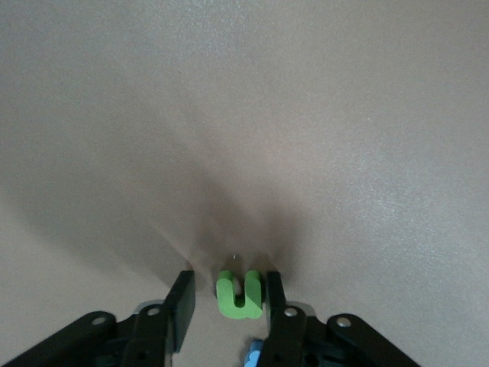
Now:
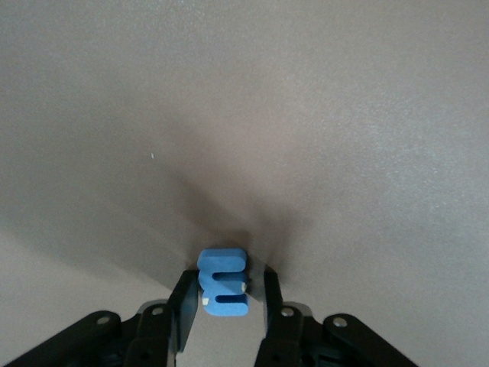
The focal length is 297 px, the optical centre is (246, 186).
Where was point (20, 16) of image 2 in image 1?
[156, 128]
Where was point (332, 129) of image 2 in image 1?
[395, 266]
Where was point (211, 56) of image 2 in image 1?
[308, 190]
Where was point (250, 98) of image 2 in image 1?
[332, 228]
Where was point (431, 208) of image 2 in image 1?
[466, 345]
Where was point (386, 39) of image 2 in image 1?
[456, 207]
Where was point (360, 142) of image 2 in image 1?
[415, 280]
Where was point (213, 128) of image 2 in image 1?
[294, 245]
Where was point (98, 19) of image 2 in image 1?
[221, 143]
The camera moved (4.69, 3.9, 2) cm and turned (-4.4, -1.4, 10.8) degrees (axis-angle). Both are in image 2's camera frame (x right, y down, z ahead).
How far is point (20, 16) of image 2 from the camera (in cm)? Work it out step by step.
In image 1: (156, 128)
Lens distortion: small
With the camera's turn undone = (156, 128) rotated by (4.4, 1.4, -10.8) degrees = (151, 122)
Disparity in x = 151 − 20 = 131 px
Pixels from centre = 151 − 246 = -95 px
Depth = (focal length × move right − pixels from centre × move ahead) / disparity = (297 × 4.69 − (-95) × 2) / 131 = (1392.93 − (-190)) / 131 = 1582.93 / 131 = 12.1 cm
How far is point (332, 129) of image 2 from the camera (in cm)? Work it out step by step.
In image 1: (395, 266)
Lens distortion: small
With the camera's turn undone = (395, 266) rotated by (4.4, 1.4, -10.8) degrees = (412, 213)
Disparity in y = 213 − 129 = 84 px
Pixels from centre = 213 − 186 = 27 px
Depth = (focal length × move down − pixels from centre × move ahead) / disparity = (297 × 3.9 − 27 × 2) / 84 = (1158.3 − 54) / 84 = 1104.3 / 84 = 13.1 cm
